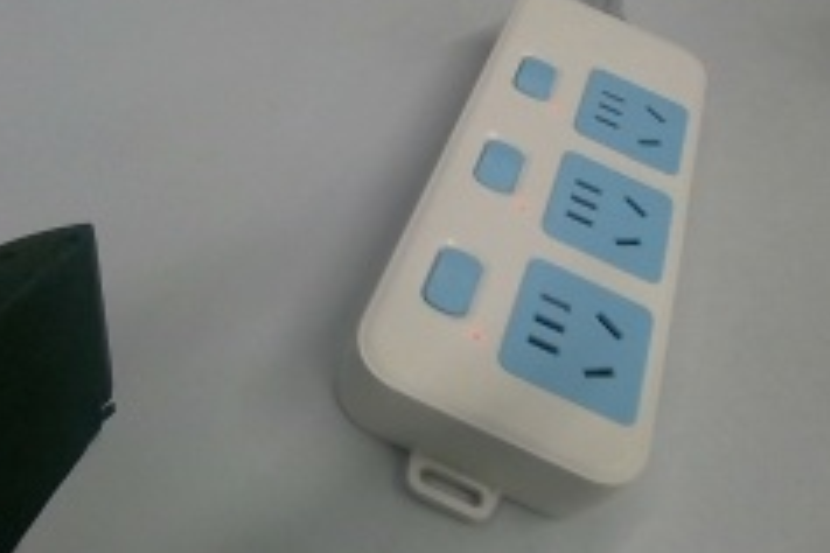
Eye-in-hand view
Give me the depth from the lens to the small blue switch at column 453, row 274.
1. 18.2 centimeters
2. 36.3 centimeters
1
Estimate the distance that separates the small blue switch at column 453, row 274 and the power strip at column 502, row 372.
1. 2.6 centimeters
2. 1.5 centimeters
1
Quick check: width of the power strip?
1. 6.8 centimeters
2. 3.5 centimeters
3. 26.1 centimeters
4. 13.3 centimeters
1
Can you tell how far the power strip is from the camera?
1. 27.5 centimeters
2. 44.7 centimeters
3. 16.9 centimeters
3
